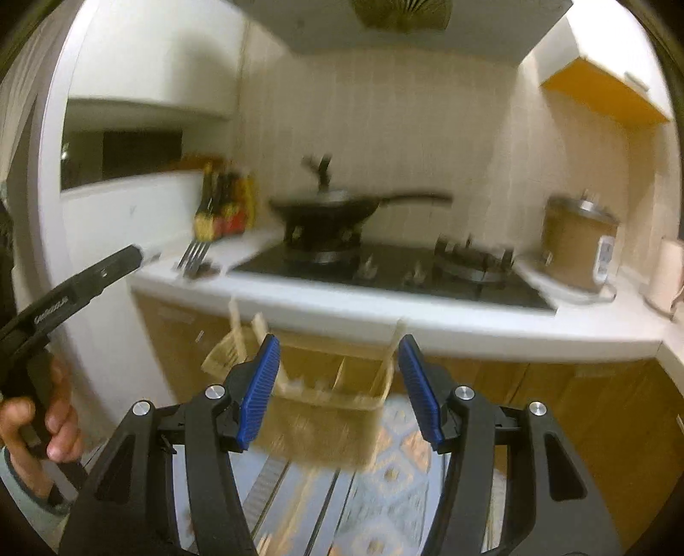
### From this vantage point, how far off is point <536, 304>? Measure in inches. Answer in a sentence.
Measured from the camera, point <536, 304> is 16.8 in away.

### From this vantage point, how far off is the patterned cloth at <385, 471>? Measure in inches. Answer in a sentence.
Measured from the camera, the patterned cloth at <385, 471> is 10.0 in away.

### From this vantage point, how far off is point <415, 122>? Measure in inches. Answer in a sentence.
Measured from the camera, point <415, 122> is 30.8 in away.

### From this vantage point, how far off is point <132, 360>? Measure in inches. Answer in a sentence.
Measured from the camera, point <132, 360> is 23.6 in away.

### From this vantage point, how far off is point <262, 339>? Measure in inches. Answer in a sentence.
Measured from the camera, point <262, 339> is 11.1 in away.

### From this vantage point, how far off is point <402, 437>? Measure in inches. Answer in a sentence.
Measured from the camera, point <402, 437> is 11.8 in away.

### At what distance from the camera does point <207, 299> appear? Measure in inches. Answer in a sentence.
The distance from the camera to point <207, 299> is 19.4 in.

